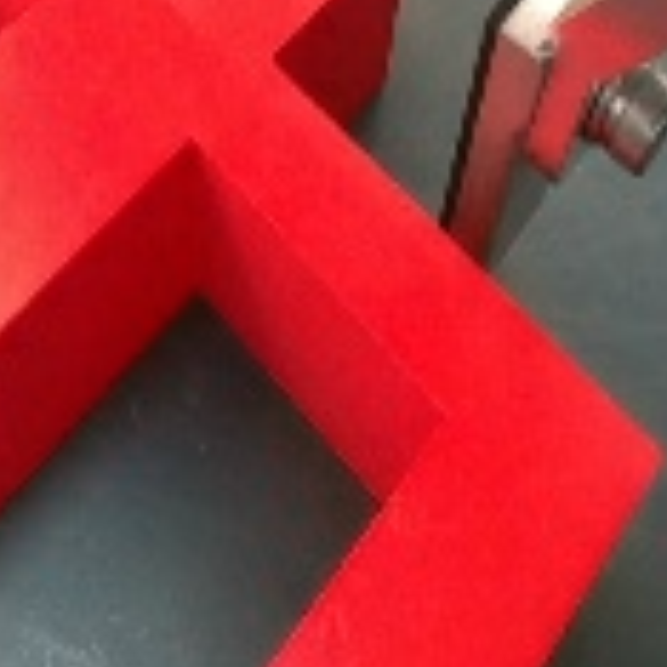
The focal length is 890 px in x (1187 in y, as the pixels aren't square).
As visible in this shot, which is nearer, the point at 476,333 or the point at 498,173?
the point at 476,333

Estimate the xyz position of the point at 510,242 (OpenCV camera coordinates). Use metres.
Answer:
(0.028, -0.011, 0.146)

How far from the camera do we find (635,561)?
13.4 cm

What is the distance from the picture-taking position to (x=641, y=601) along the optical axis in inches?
5.19

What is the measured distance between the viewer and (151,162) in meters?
0.12

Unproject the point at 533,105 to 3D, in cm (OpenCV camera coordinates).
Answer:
(2.6, -2.3, 12.0)

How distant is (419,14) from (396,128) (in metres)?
0.02

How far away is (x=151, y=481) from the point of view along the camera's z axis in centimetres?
13.0

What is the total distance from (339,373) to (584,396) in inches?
1.22

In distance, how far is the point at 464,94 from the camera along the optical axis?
16.4 cm

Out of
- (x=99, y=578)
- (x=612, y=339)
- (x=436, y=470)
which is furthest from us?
(x=612, y=339)

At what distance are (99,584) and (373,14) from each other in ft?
0.26

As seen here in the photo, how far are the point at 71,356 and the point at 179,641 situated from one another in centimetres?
3.2

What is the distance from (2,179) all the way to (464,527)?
0.07m

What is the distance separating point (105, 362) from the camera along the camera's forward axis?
12.8 centimetres

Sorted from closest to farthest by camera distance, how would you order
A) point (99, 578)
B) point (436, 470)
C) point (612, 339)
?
1. point (436, 470)
2. point (99, 578)
3. point (612, 339)

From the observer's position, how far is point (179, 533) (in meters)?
0.13

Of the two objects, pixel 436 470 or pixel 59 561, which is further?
pixel 59 561

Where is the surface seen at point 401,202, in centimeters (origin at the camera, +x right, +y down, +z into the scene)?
(0.9, -1.3, 11.6)

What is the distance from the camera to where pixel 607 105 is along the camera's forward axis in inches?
4.78

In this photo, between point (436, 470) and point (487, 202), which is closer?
point (436, 470)

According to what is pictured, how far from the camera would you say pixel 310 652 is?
9.4cm

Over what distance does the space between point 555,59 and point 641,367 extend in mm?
47
